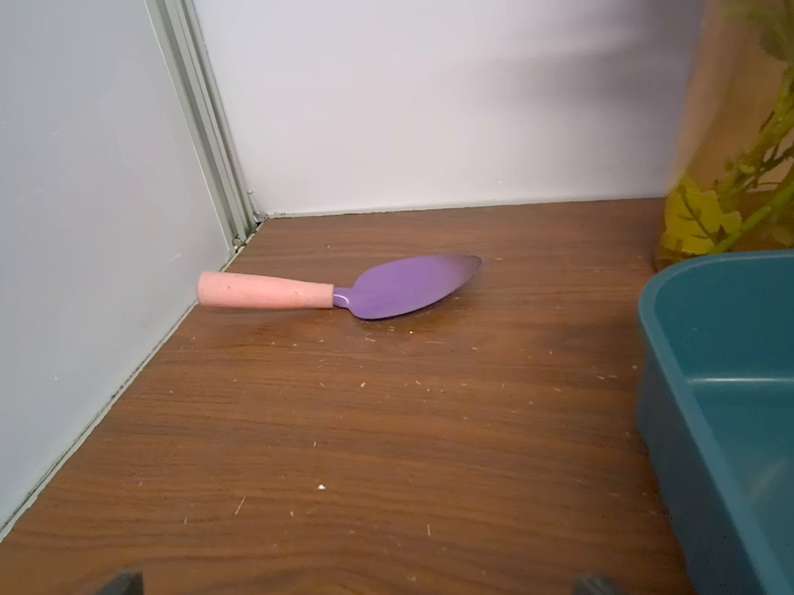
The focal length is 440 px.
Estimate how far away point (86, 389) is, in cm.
32.8
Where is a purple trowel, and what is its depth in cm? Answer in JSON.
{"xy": [400, 287], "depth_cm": 33.8}
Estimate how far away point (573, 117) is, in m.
0.419
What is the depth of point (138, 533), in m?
0.225
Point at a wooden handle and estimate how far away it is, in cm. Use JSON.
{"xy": [227, 289], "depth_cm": 34.7}
